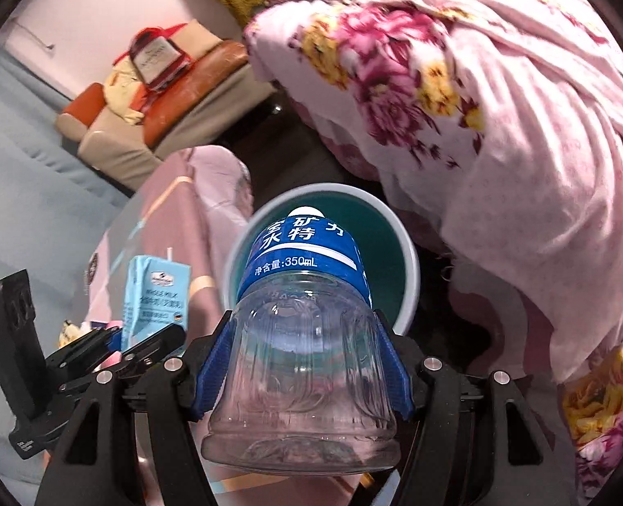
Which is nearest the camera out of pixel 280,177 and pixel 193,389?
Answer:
Pixel 193,389
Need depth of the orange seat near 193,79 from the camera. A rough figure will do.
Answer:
34 inches
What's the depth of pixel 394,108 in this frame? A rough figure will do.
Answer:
9 inches
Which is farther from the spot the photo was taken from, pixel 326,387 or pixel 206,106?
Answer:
Pixel 206,106
